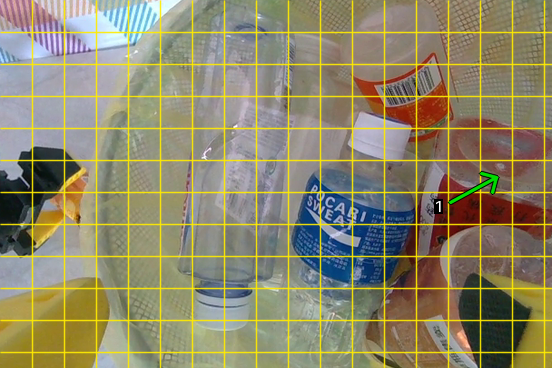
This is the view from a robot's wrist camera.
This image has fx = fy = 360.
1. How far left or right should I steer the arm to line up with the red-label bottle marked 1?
right 10.1 cm
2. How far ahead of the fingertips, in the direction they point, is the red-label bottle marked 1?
7.9 cm
